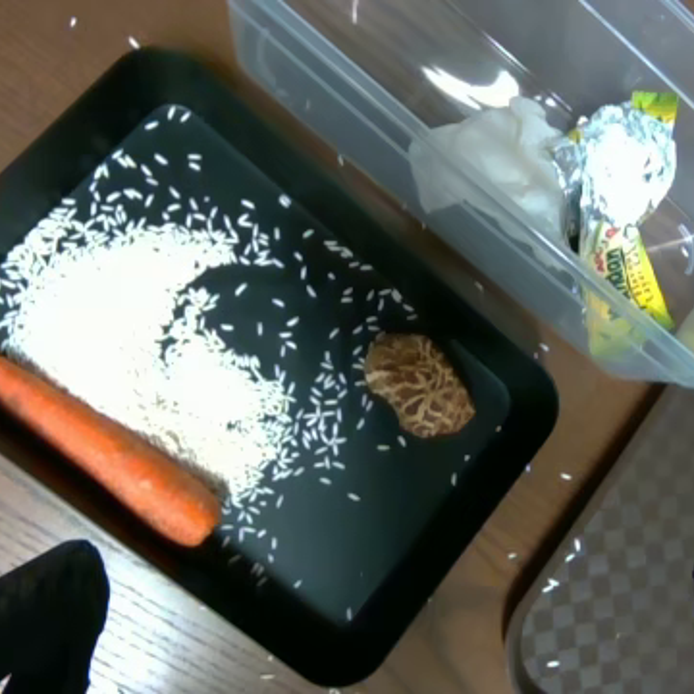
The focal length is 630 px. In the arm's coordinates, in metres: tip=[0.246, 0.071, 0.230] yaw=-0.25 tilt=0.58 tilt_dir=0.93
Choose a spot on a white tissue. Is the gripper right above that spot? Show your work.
White tissue: pixel (500, 141)
Spot straight below the gripper: (289, 446)
Gap right in the image ≈ 0.108 m
Gap up in the image ≈ 0.165 m
Image right, in the arm's axes = (cos(yaw), sin(yaw)) = (cos(-0.25), sin(-0.25)) = (0.969, -0.247)
Image up, in the arm's axes = (-sin(yaw), cos(yaw)) = (0.247, 0.969)
Move = gap right × image right + gap up × image up = 0.108 × (0.969, -0.247) + 0.165 × (0.247, 0.969) = (0.145, 0.133) m
Goal = tip + move = (0.246, 0.071) + (0.145, 0.133) = (0.391, 0.204) m
Distance to move = √(0.145² + 0.133²) = 0.197 m
Lined up (within 0.02 m)? 0.197 ≥ 0.02, so no
